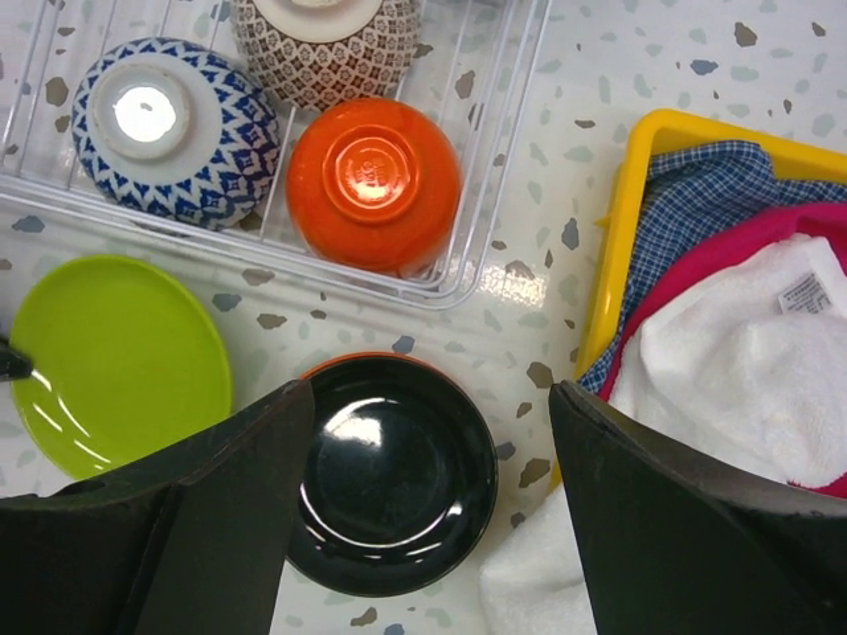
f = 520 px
**Question:** To reach the orange bowl at [375, 179], does the lime green plate at [130, 377] need to go left or right, judging by the image?
[A] left
[B] right
**Answer:** [B]

**Question:** in the photo, does the black plate at [399, 490] have to go down or up to get to the lime green plate at [130, 377]?
[A] up
[B] down
**Answer:** [A]

**Question:** in the image, relative to the blue-white bowl at [175, 128], is the orange bowl at [375, 179] left or right?
[A] left
[B] right
**Answer:** [B]

**Question:** In the picture, would the black plate at [399, 490] be moved right or left to get to the lime green plate at [130, 377]?
[A] left
[B] right
**Answer:** [A]

**Question:** Relative to where the black plate at [399, 490] is in the frame, is the orange bowl at [375, 179] up or down?
[A] down
[B] up
**Answer:** [B]

